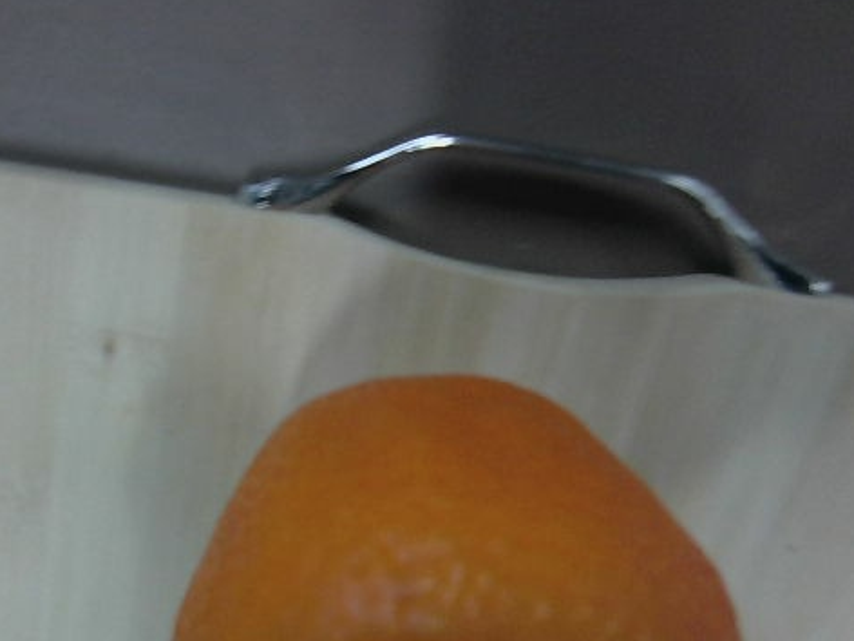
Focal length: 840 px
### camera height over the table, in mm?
179

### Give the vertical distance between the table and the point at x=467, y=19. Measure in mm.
0

